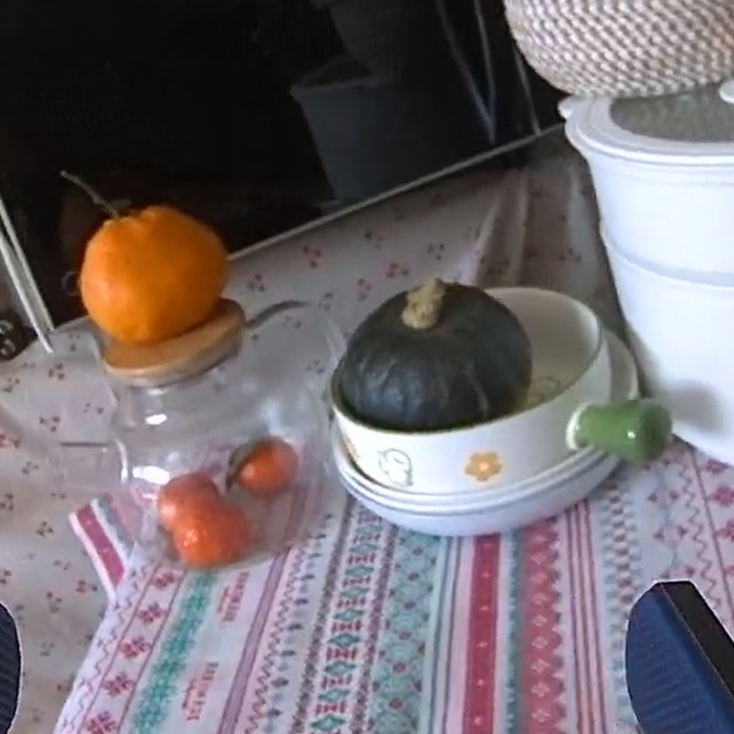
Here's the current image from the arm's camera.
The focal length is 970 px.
Q1. Need depth of the squash located at (438, 355) from the camera. Give it in inches. Just the number.
A1. 19.1

Q2. is the squash located at (438, 355) thinner than 2 in across
A2. no

Q3. What's the z-distance of the striped patterned cloth located at (373, 713) from the camera? Give it in inches. Just the number.
A3. 16.0

Q4. Checking: how far is the squash located at (438, 355) from the striped patterned cloth located at (373, 713)? Give it in inches. Just the number.
A4. 7.1

